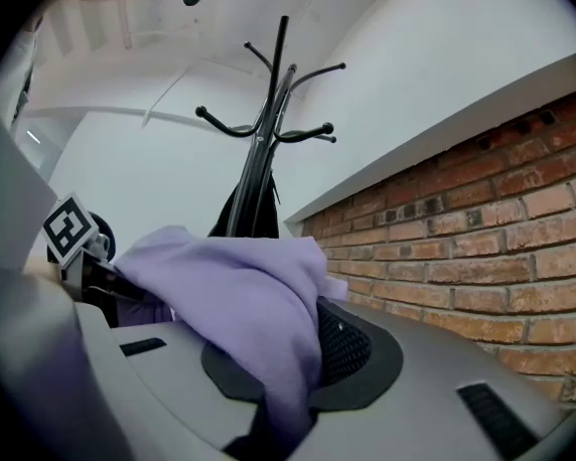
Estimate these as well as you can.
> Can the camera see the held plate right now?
no
> Please report the distance between the lens and the rack seen at (x=267, y=130). A rough figure will do. Spell it out.
ten inches
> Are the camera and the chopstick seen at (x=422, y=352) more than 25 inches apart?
not in frame
